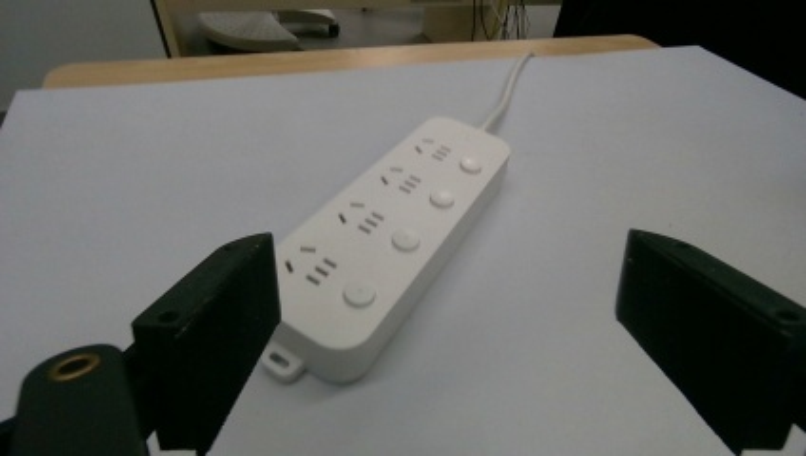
How wide must the gripper open to fit around the power strip?
=> about 7.2cm
